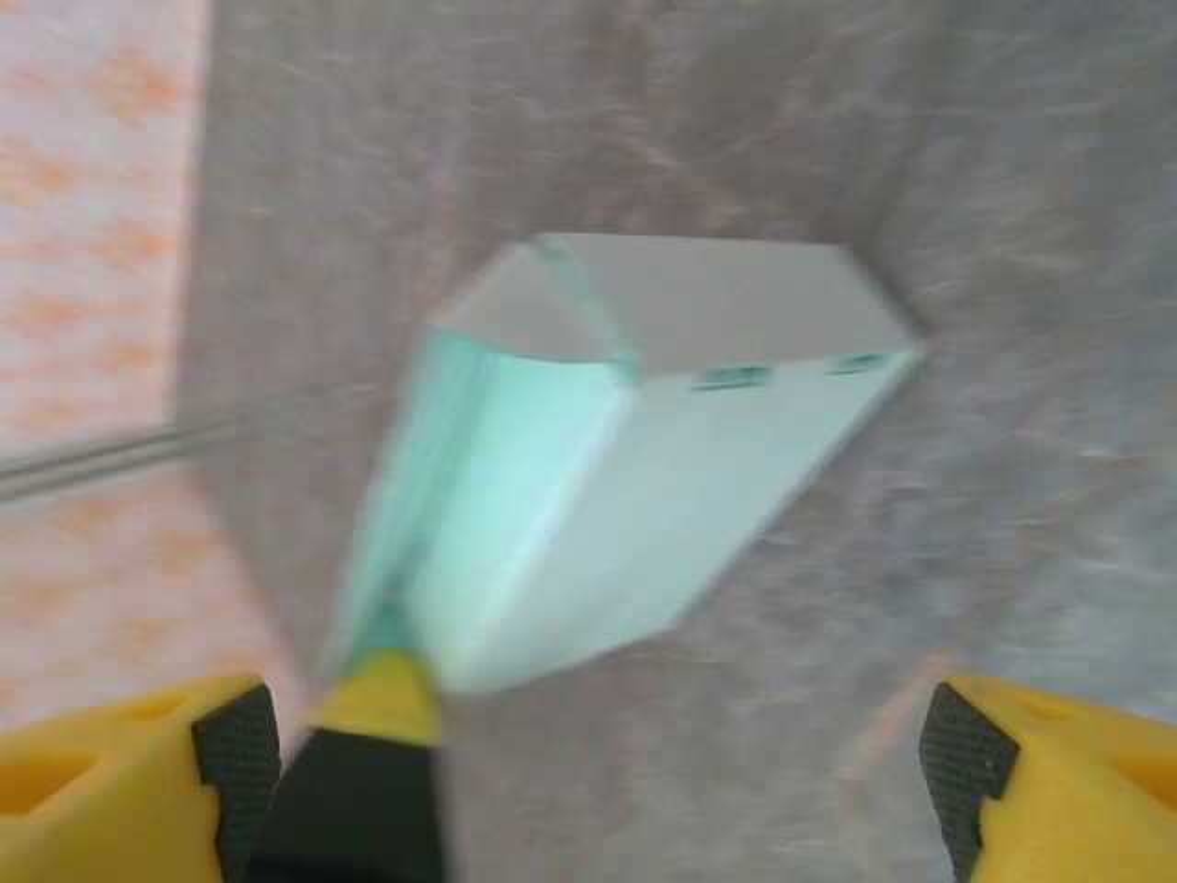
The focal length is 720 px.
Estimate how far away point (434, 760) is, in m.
0.20
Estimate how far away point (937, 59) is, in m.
0.18
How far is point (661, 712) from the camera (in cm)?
31.2
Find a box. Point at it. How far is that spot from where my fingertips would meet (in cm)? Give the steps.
Where the fingertips would meet: at (598, 706), depth ≈ 9.3 cm
Box: at (626, 460), depth ≈ 16.1 cm
Forward = object depth - fingertip depth = 16.1 - 9.3 = 6.8 cm
Right of the fingertips ≈ 0.6 cm
Down from the fingertips ≈ -3.0 cm
Distance = √(forward² + right² + down²) = √(6.8² + 0.6² + (-3.0)²) = 7.5 cm
